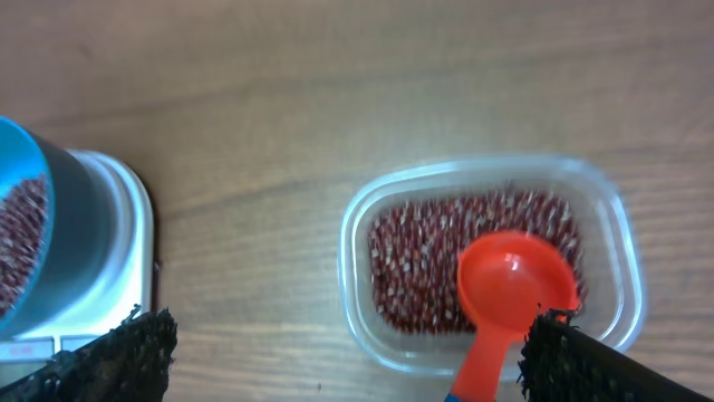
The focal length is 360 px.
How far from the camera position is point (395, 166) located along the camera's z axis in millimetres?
295

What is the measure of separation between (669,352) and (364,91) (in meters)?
0.29

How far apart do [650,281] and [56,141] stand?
1.774 ft

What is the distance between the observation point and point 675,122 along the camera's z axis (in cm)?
26.0

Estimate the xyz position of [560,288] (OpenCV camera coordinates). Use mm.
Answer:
(120, 52, 209)

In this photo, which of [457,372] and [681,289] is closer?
[457,372]

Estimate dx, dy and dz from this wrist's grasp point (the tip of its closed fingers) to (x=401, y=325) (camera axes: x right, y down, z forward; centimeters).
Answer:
(3.2, 5.0, 14.8)

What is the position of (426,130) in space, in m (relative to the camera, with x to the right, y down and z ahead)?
(0.059, -0.056, 0.296)

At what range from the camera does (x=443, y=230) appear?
0.24 meters

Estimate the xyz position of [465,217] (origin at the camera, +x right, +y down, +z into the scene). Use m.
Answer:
(0.074, 0.012, 0.242)

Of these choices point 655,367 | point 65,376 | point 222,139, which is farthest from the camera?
point 222,139

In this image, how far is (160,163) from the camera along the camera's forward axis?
1.121 ft

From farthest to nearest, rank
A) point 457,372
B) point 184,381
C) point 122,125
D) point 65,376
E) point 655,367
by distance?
1. point 122,125
2. point 184,381
3. point 655,367
4. point 457,372
5. point 65,376

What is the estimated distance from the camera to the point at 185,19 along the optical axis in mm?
371

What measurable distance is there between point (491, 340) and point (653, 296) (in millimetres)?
138

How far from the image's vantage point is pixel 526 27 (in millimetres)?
297

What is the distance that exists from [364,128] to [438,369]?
0.629ft

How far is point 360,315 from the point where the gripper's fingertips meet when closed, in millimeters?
123

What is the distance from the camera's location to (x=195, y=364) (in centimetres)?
29.6

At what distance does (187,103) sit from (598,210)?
1.138 ft

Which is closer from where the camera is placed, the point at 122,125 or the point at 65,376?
the point at 65,376

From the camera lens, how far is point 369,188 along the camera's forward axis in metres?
0.22

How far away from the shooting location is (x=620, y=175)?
260 mm

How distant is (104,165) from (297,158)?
0.17 meters

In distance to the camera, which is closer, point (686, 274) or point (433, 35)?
point (686, 274)

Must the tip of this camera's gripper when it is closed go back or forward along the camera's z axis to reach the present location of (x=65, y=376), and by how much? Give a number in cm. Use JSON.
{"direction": "back", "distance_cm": 3.4}

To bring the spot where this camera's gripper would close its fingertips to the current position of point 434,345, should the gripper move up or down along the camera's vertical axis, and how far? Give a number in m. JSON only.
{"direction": "down", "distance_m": 0.062}
